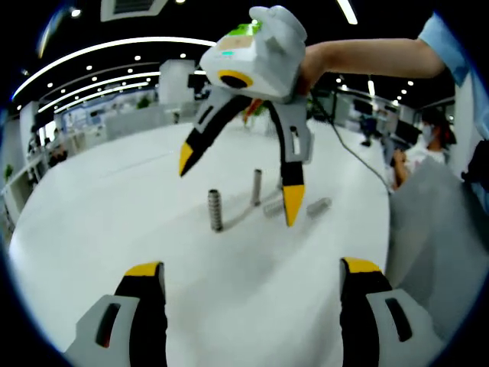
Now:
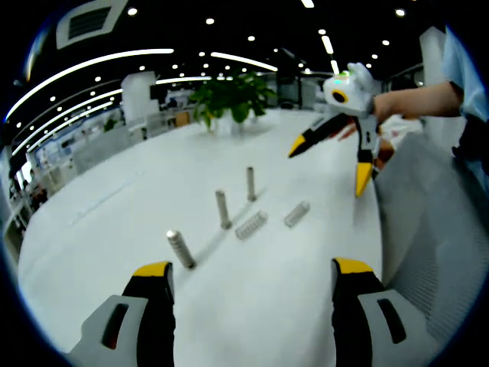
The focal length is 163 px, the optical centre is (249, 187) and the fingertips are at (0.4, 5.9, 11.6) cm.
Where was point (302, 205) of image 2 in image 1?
[324, 200]
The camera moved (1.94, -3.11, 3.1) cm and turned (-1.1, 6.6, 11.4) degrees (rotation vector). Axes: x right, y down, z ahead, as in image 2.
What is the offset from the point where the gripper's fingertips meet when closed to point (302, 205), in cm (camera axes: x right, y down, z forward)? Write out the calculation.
Same point in image 1: (324, 200)
Lens distortion: small
Without the rotation = (324, 200) rotated by (1.1, -6.6, -11.4) degrees = (303, 184)
Shift in y = 184 − 205 = -21 px
Pixels from centre = 184 − 187 = -3 px
Depth = (focal length × move down − pixels from centre × move ahead) / shift = (163 × (-3.11) − (-3) × 3.1) / (-21) = (-506.93 − (-9.3)) / (-21) = -497.63 / (-21) = 23.7 cm
Right of the camera ≈ 8.0 cm
Down from the camera ≈ 2.7 cm
Offset = (right, down, depth) − fingertips = (8.0, 2.7, 23.7) − (0.4, 5.9, 11.6) = (7.6, -3.2, 12.1) cm
Between the fingers? no
